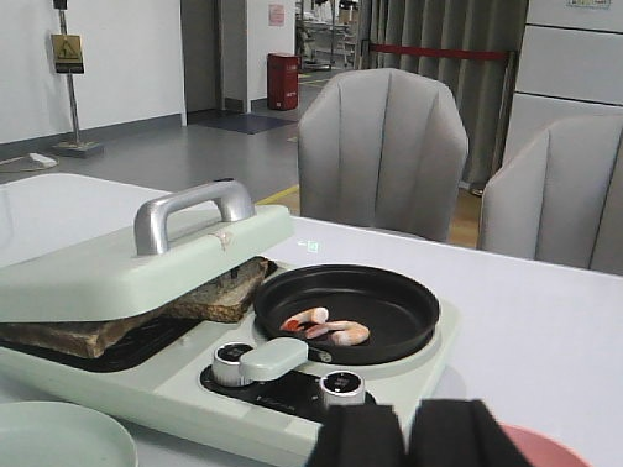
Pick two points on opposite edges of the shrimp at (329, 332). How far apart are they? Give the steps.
Physical size ≈ 5.3 cm
Endpoints: (305, 332), (368, 332)
Size in pixels = 368 - 305 = 63 px
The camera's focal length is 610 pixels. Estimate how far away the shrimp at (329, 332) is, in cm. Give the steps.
Distance = focal length · physical size / size in pixels = 610 · 5.3 / 63 = 51.3 cm
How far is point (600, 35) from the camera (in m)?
2.921
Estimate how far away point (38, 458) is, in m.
0.434
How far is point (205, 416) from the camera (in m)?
0.418
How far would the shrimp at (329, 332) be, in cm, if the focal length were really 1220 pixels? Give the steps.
Distance = focal length · physical size / size in pixels = 1220 · 5.3 / 63 = 102.6 cm
